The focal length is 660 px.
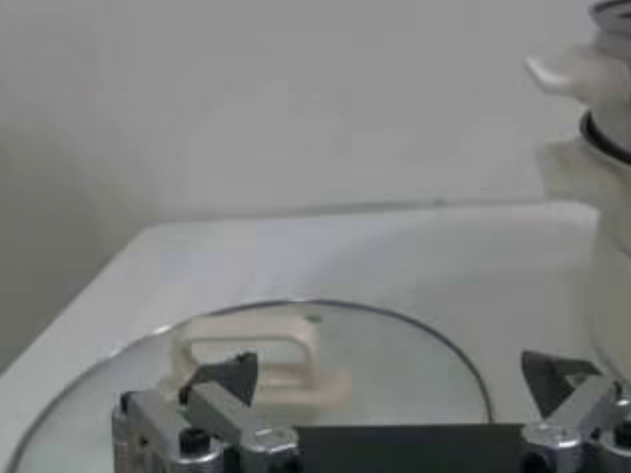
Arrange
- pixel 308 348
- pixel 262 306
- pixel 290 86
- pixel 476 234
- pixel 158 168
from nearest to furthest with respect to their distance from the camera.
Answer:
pixel 308 348
pixel 262 306
pixel 476 234
pixel 290 86
pixel 158 168

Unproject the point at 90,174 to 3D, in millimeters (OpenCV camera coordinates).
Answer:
(-251, -70, 752)

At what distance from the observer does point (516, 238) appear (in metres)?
0.609

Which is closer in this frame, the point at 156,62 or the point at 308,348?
the point at 308,348

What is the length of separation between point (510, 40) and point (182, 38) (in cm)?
33.1

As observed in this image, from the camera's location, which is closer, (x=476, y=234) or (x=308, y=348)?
(x=308, y=348)

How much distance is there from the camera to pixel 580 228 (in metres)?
0.611

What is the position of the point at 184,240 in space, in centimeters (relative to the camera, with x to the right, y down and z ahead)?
(-13.6, 0.4, 69.8)

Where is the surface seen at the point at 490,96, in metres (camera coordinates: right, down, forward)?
(0.177, -0.141, 0.654)

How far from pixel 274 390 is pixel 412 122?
375 mm

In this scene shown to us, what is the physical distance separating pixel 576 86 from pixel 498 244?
281 millimetres

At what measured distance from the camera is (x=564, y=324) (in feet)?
1.535

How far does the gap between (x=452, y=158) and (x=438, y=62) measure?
10.0 cm

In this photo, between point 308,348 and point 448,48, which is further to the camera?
point 448,48

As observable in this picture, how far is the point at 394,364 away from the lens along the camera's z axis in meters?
0.442

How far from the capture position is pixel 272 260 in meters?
0.630

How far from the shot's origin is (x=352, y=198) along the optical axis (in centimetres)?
71.8

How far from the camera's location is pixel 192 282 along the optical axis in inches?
23.79

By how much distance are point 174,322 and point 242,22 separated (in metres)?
0.312

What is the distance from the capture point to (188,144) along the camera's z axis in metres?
0.721

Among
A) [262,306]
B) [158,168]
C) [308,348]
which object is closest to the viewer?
[308,348]

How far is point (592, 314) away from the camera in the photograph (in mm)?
420

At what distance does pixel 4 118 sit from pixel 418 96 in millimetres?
455
